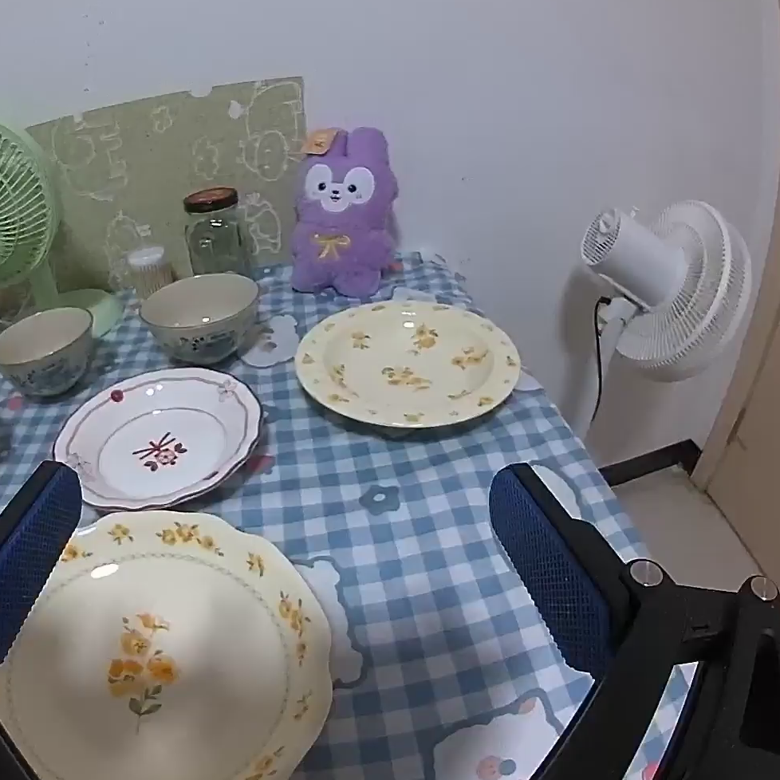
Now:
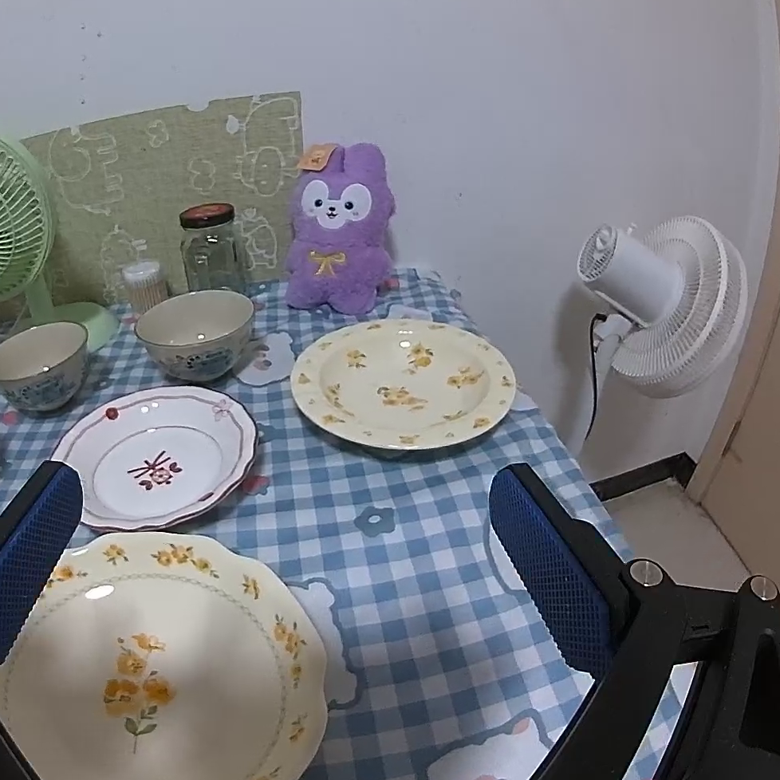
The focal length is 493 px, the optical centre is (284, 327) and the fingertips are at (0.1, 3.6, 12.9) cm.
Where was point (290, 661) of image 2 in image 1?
[295, 639]
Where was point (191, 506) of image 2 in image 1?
[196, 485]
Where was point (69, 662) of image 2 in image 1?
[72, 643]
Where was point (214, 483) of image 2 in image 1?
[219, 463]
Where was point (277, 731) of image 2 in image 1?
[282, 710]
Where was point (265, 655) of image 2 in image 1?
[270, 633]
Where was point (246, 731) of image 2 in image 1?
[250, 711]
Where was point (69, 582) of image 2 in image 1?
[74, 562]
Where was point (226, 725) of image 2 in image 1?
[229, 705]
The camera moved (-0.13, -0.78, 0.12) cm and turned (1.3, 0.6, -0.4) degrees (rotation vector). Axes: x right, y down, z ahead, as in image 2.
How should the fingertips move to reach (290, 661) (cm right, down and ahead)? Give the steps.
In image 1: (295, 639)
Lens distortion: too large to triangulate
Depth by eye ≈ 21.9 cm
Right of the camera ≈ 0.3 cm
Down from the camera ≈ 17.9 cm
Offset = (right, down, depth) - fingertips = (0.3, 17.9, 21.9) - (0.1, 3.6, 12.9) = (0.2, 14.3, 9.0) cm
Between the fingers? no
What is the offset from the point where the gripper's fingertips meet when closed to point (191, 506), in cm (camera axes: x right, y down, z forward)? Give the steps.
In image 1: (196, 485)
Lens distortion: small
With the camera's turn undone = (196, 485) rotated by (-1.3, -0.6, 0.4) degrees = (189, 497)
Shift in y = 497 - 506 = -9 px, too small to triangulate
Depth by eye ≈ 32.0 cm
Right of the camera ≈ -6.4 cm
Down from the camera ≈ 12.4 cm
Offset = (right, down, depth) - fingertips = (-6.4, 12.4, 32.0) - (0.1, 3.6, 12.9) = (-6.5, 8.8, 19.1) cm
Between the fingers? no
